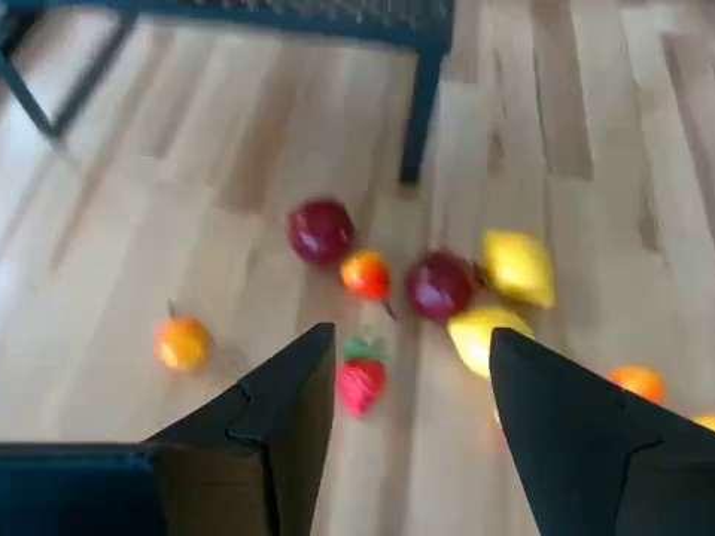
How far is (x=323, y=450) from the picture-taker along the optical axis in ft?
0.30

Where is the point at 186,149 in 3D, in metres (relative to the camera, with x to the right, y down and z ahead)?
(-0.143, -0.099, 0.409)

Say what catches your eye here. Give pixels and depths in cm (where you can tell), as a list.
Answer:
- lemon (484, 331)
- strawberry (359, 383): 28.8 cm

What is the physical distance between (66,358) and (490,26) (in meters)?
0.49

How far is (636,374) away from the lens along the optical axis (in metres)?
0.29

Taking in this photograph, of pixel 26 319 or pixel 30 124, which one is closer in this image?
pixel 26 319

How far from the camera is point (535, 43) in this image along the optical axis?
1.584 ft

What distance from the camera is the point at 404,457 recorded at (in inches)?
11.37

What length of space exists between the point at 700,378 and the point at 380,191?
262 millimetres

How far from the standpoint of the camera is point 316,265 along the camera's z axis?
1.161 ft

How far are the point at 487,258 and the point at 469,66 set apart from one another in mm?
234

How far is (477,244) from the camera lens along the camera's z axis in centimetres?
36.3

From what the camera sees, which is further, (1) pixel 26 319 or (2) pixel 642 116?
(2) pixel 642 116

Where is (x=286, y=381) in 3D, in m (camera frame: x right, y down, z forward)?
(-0.011, 0.018, 0.077)

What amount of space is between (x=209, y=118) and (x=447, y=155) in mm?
211

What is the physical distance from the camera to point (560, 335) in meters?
0.33

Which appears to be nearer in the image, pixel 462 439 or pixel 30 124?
pixel 462 439

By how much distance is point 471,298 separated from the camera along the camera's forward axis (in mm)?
308
